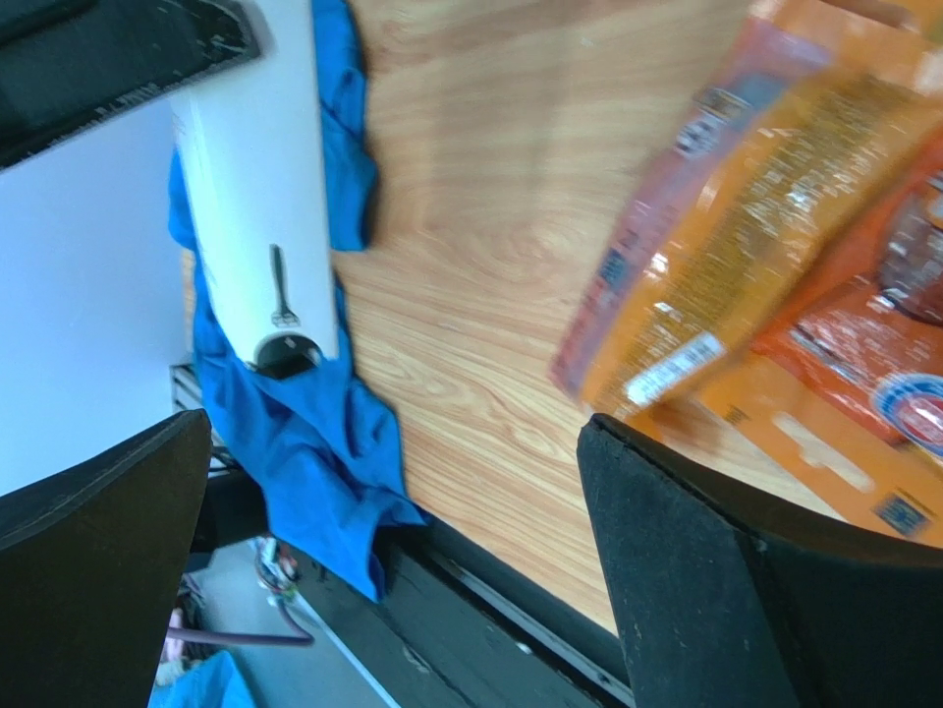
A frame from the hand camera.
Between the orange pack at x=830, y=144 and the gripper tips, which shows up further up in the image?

The orange pack at x=830, y=144 is further up in the image.

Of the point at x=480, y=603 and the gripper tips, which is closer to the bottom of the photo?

The point at x=480, y=603 is nearer the bottom of the photo than the gripper tips.

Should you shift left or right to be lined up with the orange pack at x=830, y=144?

I'm going with right.

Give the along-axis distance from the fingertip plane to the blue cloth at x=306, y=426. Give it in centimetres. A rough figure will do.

Looks like 18 cm.

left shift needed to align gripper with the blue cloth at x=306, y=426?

Yes.

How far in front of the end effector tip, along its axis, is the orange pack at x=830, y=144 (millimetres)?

About 70 mm.

